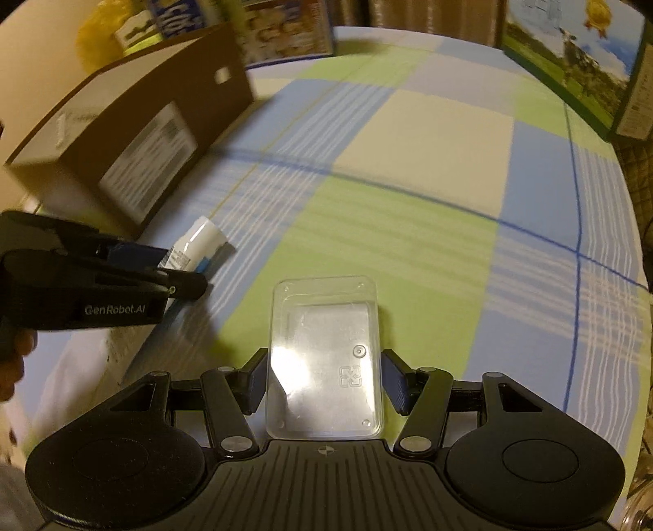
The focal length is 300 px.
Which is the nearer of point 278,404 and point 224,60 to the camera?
point 278,404

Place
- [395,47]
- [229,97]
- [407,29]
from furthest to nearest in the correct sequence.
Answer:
1. [407,29]
2. [395,47]
3. [229,97]

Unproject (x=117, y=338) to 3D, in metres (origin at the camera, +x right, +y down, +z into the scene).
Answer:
(-0.136, 0.037, 0.163)

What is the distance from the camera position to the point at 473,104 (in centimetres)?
28.1

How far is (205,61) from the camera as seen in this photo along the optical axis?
0.761 ft

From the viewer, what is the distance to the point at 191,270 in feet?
0.618

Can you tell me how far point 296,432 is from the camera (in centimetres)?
11.0

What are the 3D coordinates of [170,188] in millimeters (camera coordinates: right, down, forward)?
(-151, -91, 260)

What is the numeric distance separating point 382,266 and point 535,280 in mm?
108

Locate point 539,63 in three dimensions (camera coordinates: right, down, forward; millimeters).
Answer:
(333, -340, 291)

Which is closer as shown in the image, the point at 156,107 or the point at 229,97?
the point at 156,107

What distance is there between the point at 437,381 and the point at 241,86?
36.5 cm

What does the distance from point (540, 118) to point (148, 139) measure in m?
0.425

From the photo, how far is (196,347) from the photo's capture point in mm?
179

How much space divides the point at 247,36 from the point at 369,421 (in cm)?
51.8

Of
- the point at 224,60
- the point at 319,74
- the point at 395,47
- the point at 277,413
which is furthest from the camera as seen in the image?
the point at 395,47

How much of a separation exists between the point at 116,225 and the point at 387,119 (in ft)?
0.903

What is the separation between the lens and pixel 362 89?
0.313 m

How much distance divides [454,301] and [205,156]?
0.273 metres

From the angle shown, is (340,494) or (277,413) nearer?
(340,494)

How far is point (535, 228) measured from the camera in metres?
0.192

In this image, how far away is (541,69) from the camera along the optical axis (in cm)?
29.4

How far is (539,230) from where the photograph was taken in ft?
0.624
